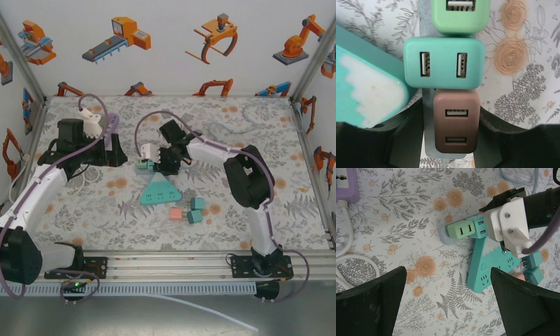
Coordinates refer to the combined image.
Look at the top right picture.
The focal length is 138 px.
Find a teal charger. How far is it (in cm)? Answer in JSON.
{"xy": [444, 63], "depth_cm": 7.0}
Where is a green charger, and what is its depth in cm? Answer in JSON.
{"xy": [460, 15], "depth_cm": 6.2}
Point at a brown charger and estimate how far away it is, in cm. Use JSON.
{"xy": [456, 126], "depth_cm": 8.5}
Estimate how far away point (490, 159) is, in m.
0.07
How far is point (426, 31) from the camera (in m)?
0.10
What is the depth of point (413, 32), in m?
0.13
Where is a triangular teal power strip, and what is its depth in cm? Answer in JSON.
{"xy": [374, 57], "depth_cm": 9.6}
